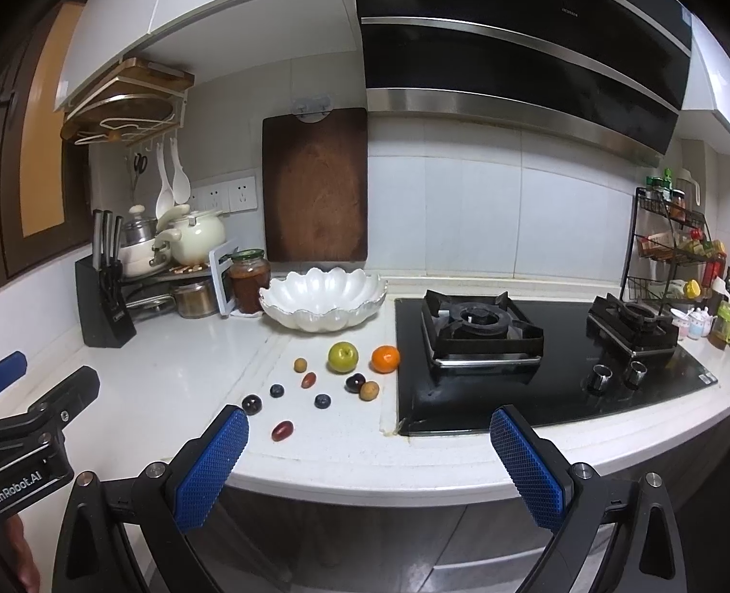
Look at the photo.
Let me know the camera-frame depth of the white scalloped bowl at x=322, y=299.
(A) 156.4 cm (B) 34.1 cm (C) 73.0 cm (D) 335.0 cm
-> C
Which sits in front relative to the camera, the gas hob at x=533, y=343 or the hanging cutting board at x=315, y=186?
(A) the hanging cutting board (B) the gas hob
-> B
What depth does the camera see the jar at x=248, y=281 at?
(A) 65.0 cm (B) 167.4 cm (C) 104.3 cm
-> A
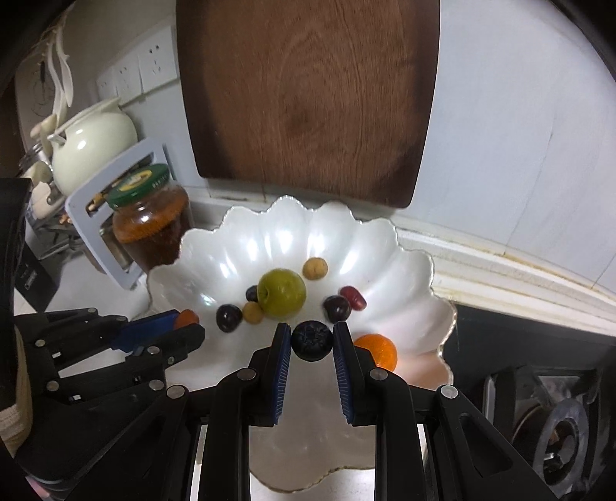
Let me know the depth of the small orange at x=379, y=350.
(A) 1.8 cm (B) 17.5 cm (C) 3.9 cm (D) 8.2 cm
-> B
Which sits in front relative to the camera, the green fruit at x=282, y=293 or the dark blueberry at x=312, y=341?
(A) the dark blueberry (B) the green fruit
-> A
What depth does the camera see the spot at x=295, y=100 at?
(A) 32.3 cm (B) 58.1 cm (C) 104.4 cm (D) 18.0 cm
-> D
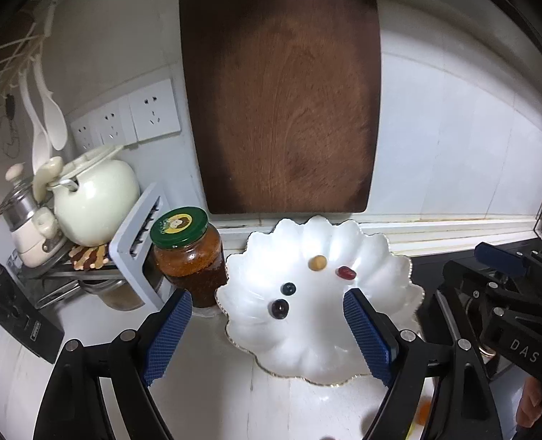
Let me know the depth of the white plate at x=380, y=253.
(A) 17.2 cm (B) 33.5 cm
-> B
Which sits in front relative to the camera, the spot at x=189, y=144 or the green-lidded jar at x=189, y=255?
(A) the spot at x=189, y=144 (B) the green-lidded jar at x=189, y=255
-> B
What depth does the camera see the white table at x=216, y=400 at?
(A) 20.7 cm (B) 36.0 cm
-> A
